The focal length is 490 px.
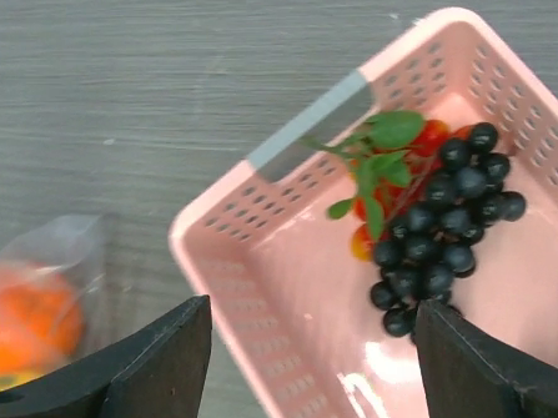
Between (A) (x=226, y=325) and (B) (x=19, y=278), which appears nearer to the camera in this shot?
(A) (x=226, y=325)

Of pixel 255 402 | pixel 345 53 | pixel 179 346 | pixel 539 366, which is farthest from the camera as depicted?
pixel 345 53

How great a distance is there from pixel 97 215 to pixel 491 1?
1.099ft

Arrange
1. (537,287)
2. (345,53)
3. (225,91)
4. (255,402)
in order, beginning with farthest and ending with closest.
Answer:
(225,91) → (345,53) → (255,402) → (537,287)

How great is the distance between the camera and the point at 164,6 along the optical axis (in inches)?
16.83

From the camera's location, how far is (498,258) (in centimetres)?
29.9

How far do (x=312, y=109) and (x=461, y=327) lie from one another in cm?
18.2

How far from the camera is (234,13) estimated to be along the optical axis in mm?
404

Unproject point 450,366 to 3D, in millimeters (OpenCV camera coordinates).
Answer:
(39, 36, 107)

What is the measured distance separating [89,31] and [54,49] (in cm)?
3.7

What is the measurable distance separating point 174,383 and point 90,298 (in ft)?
1.02

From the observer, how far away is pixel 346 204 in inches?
12.51

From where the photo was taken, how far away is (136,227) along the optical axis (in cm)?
39.5

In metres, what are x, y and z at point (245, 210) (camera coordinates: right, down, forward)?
(-0.020, 0.001, 0.306)

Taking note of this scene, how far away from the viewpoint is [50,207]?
0.43 metres

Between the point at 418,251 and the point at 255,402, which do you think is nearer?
the point at 418,251

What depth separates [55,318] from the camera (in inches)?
13.94

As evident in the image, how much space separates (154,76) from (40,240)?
166 millimetres

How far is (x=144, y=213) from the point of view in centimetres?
39.5

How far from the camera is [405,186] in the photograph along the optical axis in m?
0.28

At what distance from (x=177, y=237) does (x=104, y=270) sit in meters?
0.14

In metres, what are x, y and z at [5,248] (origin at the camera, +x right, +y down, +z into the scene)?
(-0.232, 0.035, 0.434)

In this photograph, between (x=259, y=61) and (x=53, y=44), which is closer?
(x=259, y=61)
